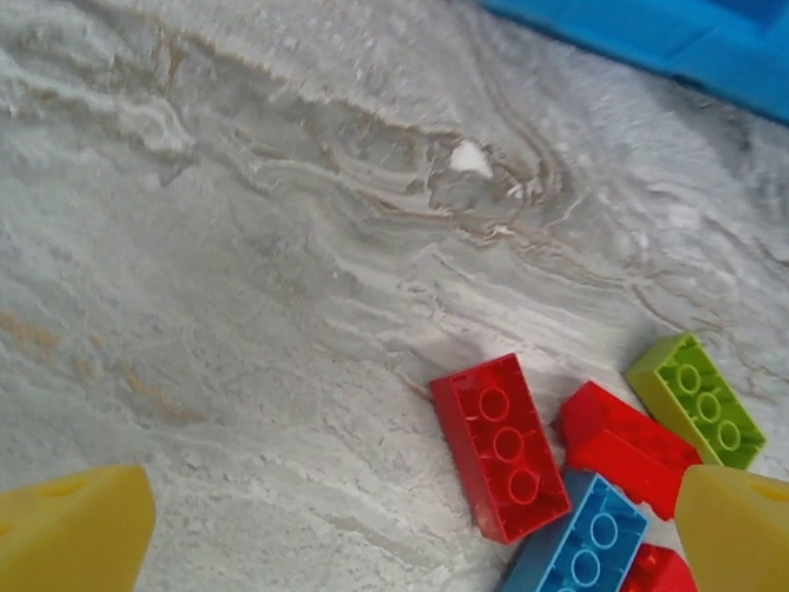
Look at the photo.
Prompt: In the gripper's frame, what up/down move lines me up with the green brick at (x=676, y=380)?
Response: 6.8 cm down

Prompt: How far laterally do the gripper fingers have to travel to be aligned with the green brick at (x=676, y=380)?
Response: 11.9 cm right

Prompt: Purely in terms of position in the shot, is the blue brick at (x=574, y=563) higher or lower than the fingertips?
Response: lower

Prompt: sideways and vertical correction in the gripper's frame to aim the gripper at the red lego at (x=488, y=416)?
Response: 3.0 cm right, then 6.1 cm down

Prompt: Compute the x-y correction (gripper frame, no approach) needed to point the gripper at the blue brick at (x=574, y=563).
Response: 6.4 cm right, then 11.4 cm down

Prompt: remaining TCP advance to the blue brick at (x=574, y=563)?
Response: 7.5 cm

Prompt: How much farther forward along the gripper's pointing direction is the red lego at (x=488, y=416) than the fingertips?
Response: 9.9 cm

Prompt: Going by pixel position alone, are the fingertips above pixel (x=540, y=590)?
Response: yep

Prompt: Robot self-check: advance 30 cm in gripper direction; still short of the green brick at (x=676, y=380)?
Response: nope

